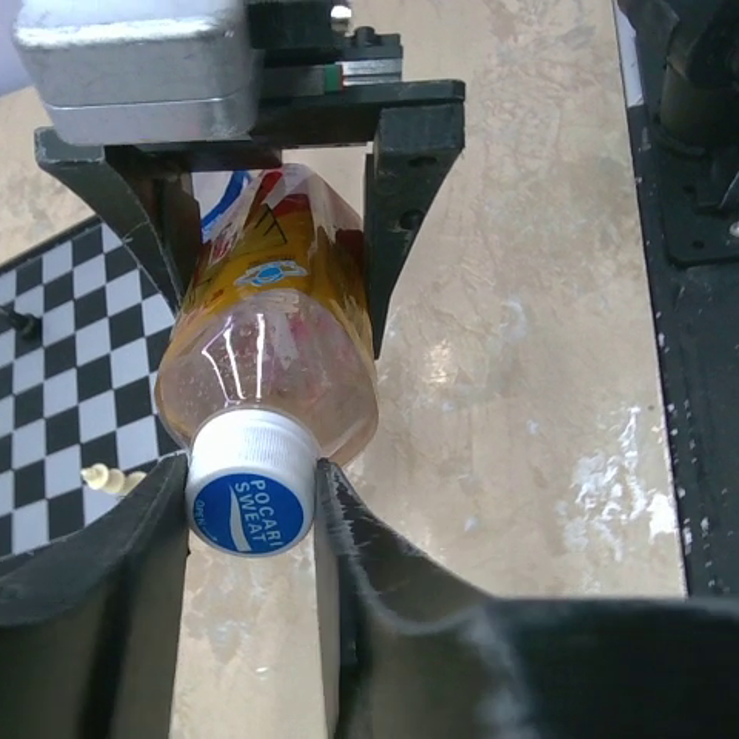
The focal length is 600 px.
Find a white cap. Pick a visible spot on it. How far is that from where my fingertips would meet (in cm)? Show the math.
Where the fingertips would meet: pixel (250, 473), depth: about 14.8 cm
White cap: pixel (251, 465), depth: about 12.9 cm
Ahead = object depth - fingertip depth = 12.9 - 14.8 = -1.9 cm
Right of the fingertips: about 0.1 cm
Down from the fingertips: about -0.5 cm
Straight-line distance = sqrt(ahead^2 + right^2 + down^2) = sqrt((-1.9)^2 + 0.1^2 + (-0.5)^2) = 2.0 cm
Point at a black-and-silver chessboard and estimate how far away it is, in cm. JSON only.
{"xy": [53, 404], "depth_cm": 50.8}
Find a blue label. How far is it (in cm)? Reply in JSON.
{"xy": [245, 511], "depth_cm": 13.4}
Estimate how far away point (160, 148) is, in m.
0.204
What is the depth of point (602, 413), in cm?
35.3
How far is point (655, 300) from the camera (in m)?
0.362
